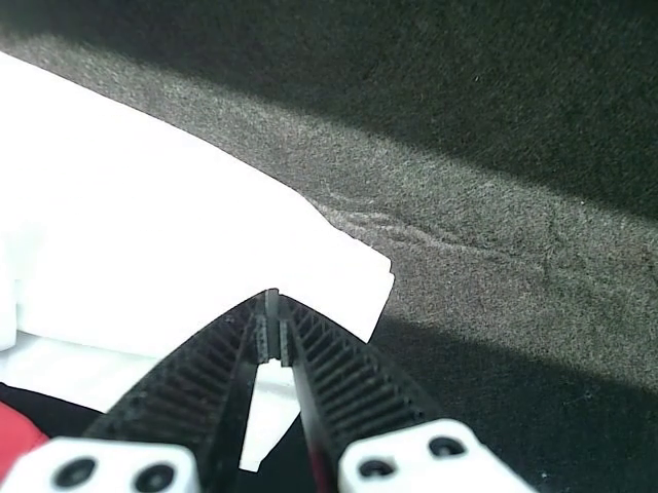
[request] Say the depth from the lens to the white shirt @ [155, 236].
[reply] 19.9 cm
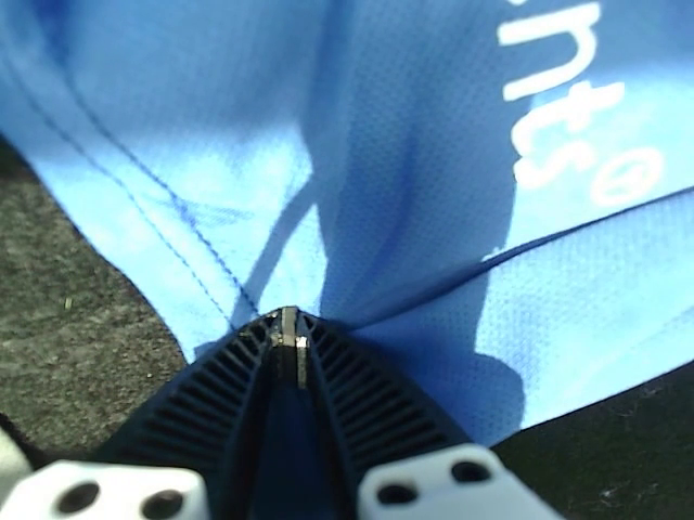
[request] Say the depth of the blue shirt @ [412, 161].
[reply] 10.7 cm
